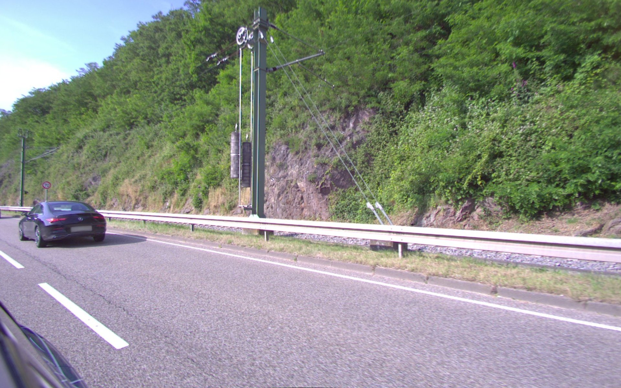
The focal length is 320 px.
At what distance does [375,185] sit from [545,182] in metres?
7.77

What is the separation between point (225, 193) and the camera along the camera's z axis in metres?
24.3

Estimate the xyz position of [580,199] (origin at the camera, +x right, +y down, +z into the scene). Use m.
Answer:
(9.12, 0.21, 10.73)

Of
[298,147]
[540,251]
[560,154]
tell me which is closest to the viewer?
[540,251]

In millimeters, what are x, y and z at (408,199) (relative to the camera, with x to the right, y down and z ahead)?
(4864, 280, 15295)

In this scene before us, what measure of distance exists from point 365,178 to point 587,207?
9.55m

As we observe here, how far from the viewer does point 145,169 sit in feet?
119

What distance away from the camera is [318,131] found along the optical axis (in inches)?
795

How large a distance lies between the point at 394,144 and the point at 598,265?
12.3 metres

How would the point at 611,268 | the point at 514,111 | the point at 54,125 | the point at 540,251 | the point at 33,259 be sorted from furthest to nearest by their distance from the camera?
the point at 54,125, the point at 514,111, the point at 33,259, the point at 611,268, the point at 540,251

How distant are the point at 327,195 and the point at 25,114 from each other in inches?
3276

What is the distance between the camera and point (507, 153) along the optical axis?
40.4 ft

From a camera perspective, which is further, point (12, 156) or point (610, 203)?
point (12, 156)

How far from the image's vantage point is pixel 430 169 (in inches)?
517

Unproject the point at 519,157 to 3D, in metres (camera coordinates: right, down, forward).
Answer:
(7.98, -1.28, 12.06)

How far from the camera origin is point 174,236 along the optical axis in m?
11.3

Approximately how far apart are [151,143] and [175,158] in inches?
407

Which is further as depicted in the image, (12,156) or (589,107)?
(12,156)

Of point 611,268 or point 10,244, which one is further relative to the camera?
point 10,244

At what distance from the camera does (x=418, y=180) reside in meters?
14.4

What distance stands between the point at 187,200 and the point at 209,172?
379cm

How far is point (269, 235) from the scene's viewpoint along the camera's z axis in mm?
10781

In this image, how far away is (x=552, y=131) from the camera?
11.8 metres
